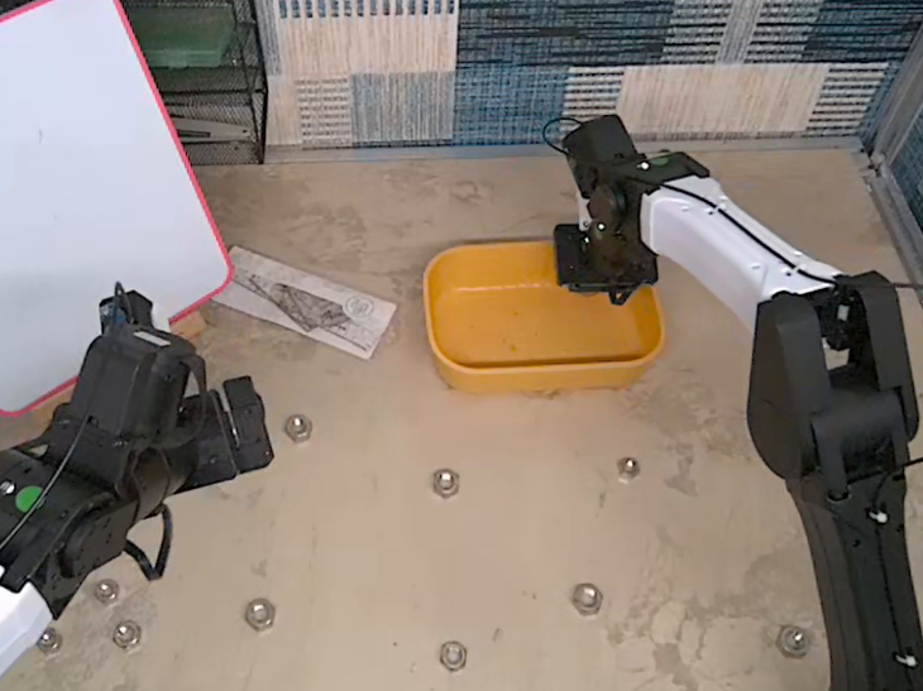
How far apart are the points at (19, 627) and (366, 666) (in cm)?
43.4
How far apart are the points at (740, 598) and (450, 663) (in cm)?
27.3
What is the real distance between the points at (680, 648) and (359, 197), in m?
0.622
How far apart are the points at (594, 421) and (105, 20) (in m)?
0.624
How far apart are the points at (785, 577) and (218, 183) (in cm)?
76.9
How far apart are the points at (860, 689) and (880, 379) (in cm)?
21.7
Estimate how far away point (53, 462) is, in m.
0.564
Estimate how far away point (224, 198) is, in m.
1.184
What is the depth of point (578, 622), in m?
0.866
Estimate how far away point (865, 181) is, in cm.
121.7
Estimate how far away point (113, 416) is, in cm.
55.1
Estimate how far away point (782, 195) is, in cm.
119.1
